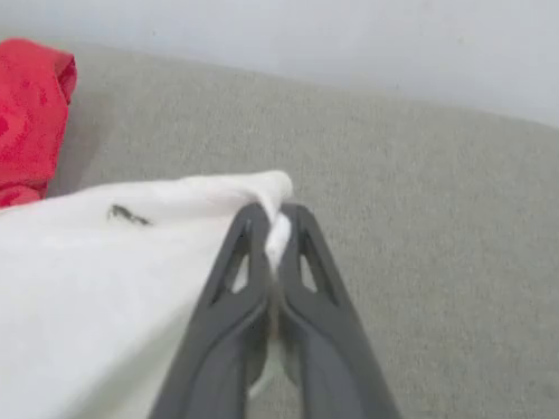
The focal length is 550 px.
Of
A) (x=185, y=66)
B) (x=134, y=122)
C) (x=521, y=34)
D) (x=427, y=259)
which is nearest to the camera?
(x=427, y=259)

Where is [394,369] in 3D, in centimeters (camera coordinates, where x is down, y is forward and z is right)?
(8.3, 28.8, 6.0)

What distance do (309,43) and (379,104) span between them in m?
0.162

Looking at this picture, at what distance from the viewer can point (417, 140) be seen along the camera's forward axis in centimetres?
42.0

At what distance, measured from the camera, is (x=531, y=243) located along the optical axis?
0.366m

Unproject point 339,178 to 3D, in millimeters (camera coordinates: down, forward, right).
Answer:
(-22, 372, 41)

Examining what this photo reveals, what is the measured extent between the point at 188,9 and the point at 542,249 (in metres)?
0.404

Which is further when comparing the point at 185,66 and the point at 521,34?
the point at 521,34

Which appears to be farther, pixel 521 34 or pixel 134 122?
pixel 521 34

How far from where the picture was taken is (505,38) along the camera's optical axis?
0.541 metres

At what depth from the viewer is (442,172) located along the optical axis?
15.63 inches

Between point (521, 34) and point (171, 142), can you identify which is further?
point (521, 34)

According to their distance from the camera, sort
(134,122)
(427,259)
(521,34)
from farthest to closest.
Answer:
(521,34), (134,122), (427,259)

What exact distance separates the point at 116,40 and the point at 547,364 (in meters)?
0.515

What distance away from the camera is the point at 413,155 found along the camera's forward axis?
1.325 feet

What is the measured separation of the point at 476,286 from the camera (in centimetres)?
33.4

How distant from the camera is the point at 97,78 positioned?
1.325 feet

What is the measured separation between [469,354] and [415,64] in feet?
1.187

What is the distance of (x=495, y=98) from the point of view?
1.956 ft

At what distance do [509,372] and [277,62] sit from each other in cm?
40.5

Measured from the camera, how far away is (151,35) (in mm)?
585

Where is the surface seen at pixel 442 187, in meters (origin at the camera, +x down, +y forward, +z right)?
(-0.016, 0.384, 0.114)

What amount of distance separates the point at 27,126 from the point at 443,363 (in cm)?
26.4
